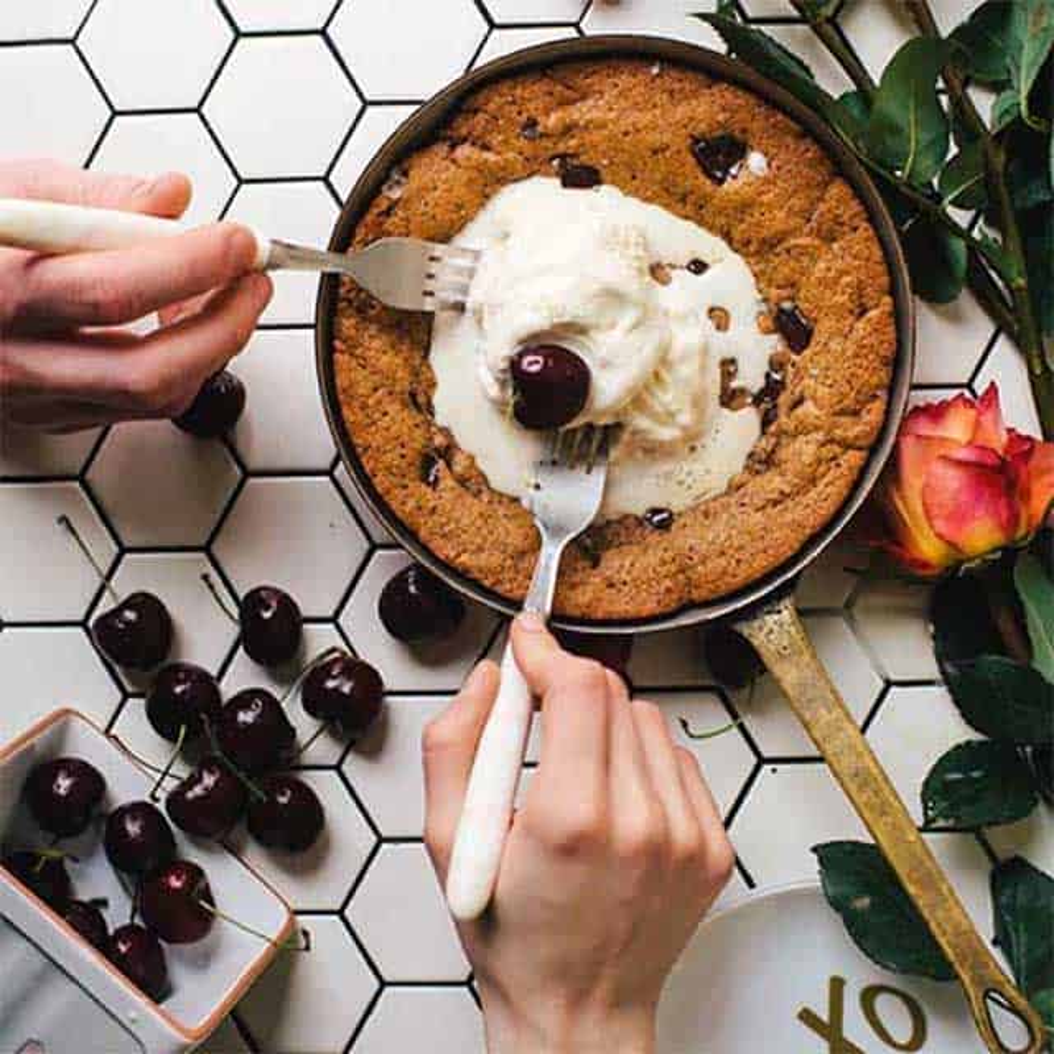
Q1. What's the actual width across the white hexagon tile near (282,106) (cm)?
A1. 5.0

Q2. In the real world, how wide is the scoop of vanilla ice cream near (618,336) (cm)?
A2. 11.1

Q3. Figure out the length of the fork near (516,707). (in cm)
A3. 16.1

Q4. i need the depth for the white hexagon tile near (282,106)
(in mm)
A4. 975

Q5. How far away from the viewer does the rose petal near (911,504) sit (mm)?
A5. 923

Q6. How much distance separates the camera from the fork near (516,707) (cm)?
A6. 85.2

